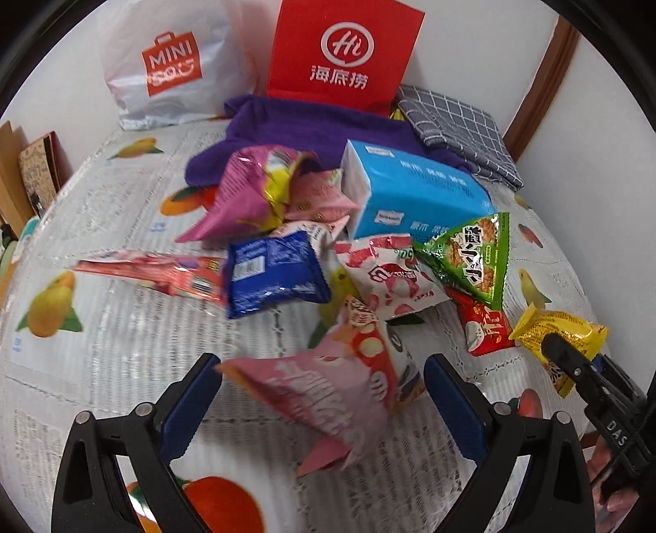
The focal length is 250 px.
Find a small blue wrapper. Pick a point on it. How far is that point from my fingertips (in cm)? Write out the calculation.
Where the fingertips would meet: at (322, 350), depth ≈ 13.1 cm
Small blue wrapper: at (269, 271), depth ≈ 14.5 cm
Forward = object depth - fingertip depth = 14.5 - 13.1 = 1.4 cm
Right of the fingertips ≈ -3.1 cm
Down from the fingertips ≈ -4.3 cm
Straight-line distance = √(forward² + right² + down²) = √(1.4² + (-3.1)² + (-4.3)²) = 5.5 cm
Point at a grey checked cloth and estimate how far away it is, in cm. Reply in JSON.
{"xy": [445, 123], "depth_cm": 39.5}
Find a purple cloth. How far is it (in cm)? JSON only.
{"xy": [306, 126], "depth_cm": 33.5}
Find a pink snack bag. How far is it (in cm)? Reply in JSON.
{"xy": [392, 282], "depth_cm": 16.7}
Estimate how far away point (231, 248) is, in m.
0.162
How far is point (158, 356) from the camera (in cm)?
12.0
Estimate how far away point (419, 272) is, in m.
0.181
